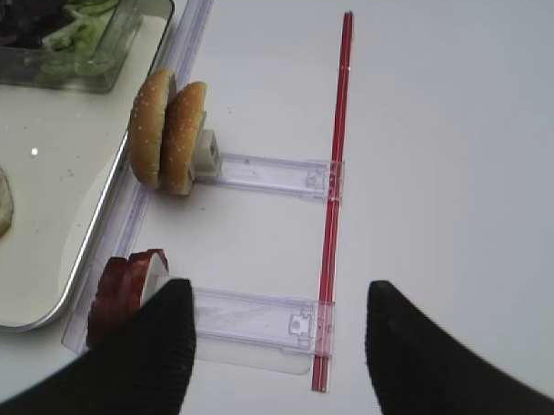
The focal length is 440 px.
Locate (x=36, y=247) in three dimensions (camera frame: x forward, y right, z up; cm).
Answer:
(35.6, -18.9, -3.1)

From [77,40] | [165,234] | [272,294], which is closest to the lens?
[272,294]

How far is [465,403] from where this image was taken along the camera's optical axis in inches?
2.62

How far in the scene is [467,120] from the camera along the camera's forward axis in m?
0.421

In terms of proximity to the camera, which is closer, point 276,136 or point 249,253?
point 249,253

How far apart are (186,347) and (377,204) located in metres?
0.289

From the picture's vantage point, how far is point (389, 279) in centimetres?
34.5

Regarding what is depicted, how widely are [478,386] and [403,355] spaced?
1.9cm

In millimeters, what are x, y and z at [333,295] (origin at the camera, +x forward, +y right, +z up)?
(339, 43, -67)

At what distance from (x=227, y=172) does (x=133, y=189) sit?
0.269 ft

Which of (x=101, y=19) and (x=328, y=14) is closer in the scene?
(x=101, y=19)

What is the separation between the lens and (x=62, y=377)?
75 mm

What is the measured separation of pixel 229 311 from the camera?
0.333 meters

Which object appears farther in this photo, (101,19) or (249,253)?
(101,19)

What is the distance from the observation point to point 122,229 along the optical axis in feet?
1.199

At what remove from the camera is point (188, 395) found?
12.05 inches

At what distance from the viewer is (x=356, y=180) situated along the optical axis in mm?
389

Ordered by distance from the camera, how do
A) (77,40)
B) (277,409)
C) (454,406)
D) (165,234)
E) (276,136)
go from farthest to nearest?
(77,40) > (276,136) > (165,234) > (277,409) > (454,406)

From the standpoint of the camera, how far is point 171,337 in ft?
0.325

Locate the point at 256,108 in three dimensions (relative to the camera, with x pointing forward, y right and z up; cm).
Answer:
(42.8, -2.0, 9.6)

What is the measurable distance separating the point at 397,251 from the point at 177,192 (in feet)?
0.591

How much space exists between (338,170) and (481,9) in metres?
0.281

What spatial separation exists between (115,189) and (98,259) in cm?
6.1
